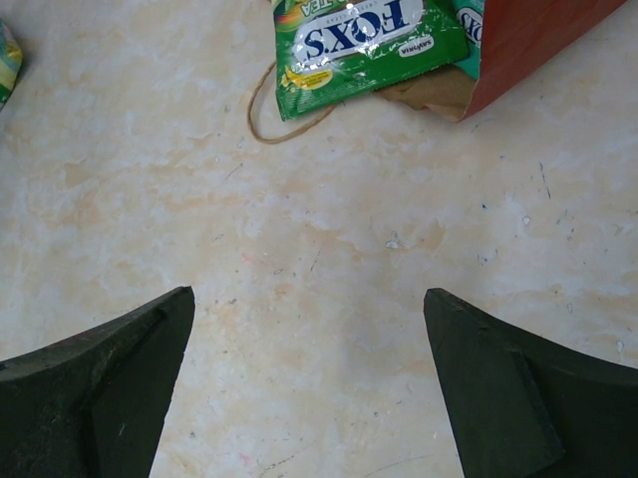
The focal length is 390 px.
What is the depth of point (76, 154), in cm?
39.2
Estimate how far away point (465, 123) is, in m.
0.266
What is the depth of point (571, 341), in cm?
22.0
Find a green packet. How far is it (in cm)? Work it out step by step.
Location: (342, 49)
Endpoints: (278, 60), (468, 52)
Span in pixels = sqrt((468 - 278)**2 + (60 - 52)**2) = 190 px
Actual span ~ 13.8 cm
Depth = focal length * actual span / span in pixels = 390 * 13.8 / 190 = 28.3 cm
